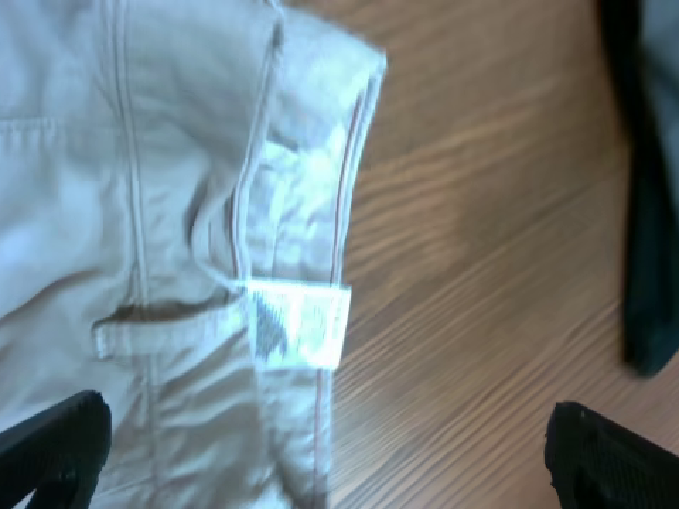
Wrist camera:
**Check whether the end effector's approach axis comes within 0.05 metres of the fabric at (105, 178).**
No

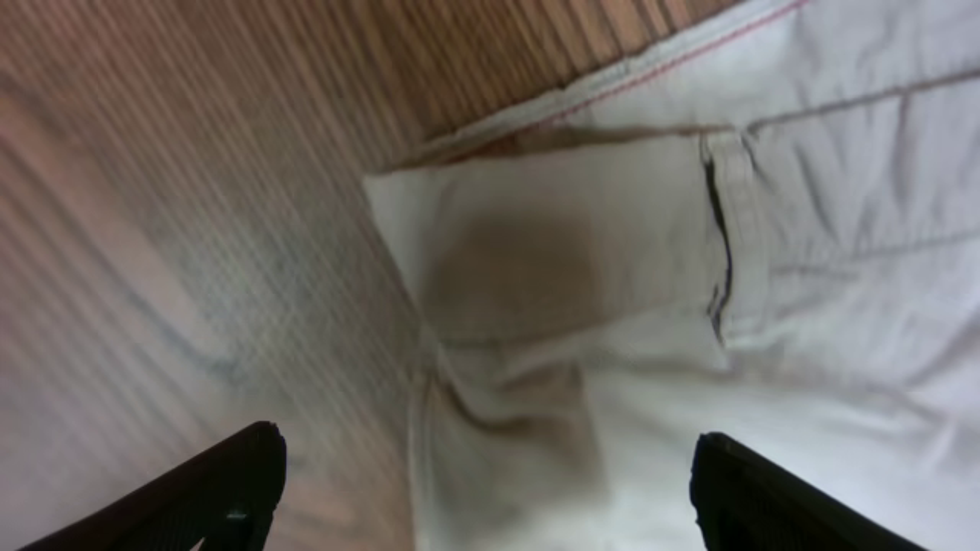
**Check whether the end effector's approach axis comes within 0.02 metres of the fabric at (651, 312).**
No

